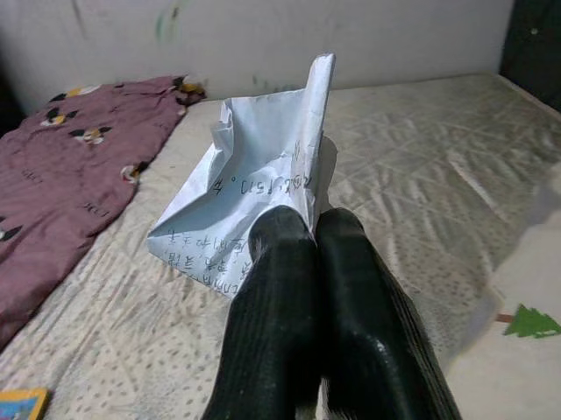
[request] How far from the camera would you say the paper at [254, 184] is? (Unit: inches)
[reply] Its depth is about 5 in.
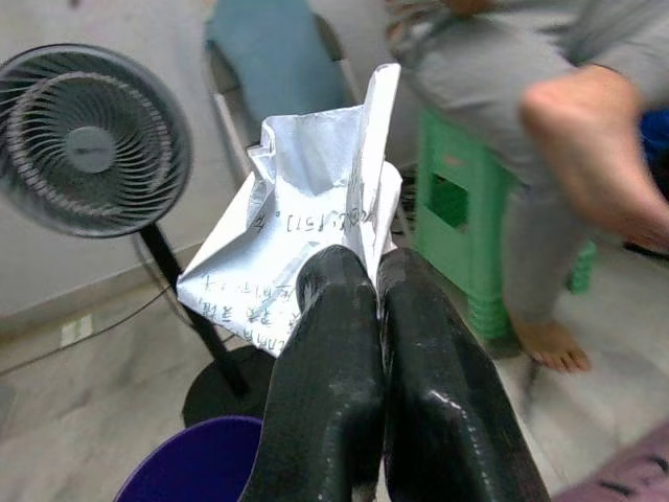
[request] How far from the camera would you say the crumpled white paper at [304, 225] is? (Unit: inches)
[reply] Its depth is about 5 in.
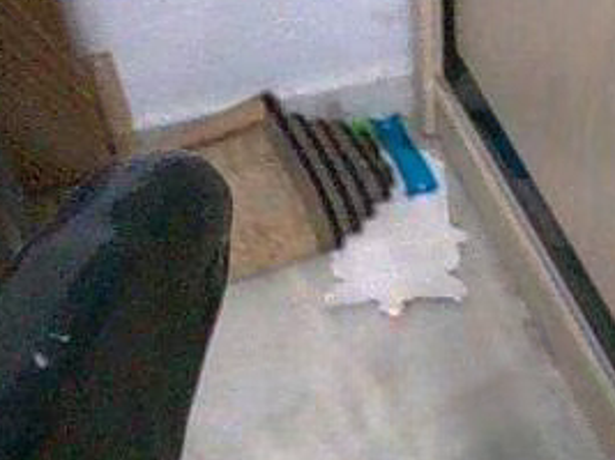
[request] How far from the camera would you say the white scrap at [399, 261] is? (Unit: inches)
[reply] Its depth is about 41 in.
